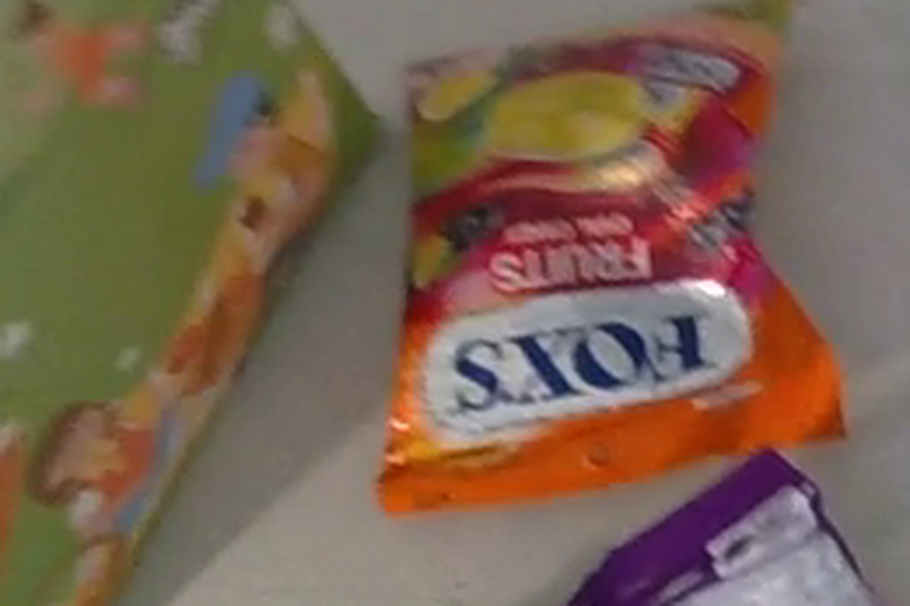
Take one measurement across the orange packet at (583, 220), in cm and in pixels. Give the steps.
Actual size ≈ 13.5 cm
Endpoints: (561, 39), (617, 481)
Size in pixels = √((617 - 561)² + (481 - 39)²) = 446 px
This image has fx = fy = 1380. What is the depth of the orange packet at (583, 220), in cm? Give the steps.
Depth = focal length × actual size / size in pixels = 1380 × 13.5 / 446 = 41.8 cm
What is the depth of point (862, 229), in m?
0.42
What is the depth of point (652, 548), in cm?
35.3
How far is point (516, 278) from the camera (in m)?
0.40
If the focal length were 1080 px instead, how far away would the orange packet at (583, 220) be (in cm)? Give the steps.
Depth = focal length × actual size / size in pixels = 1080 × 13.5 / 446 = 32.7 cm
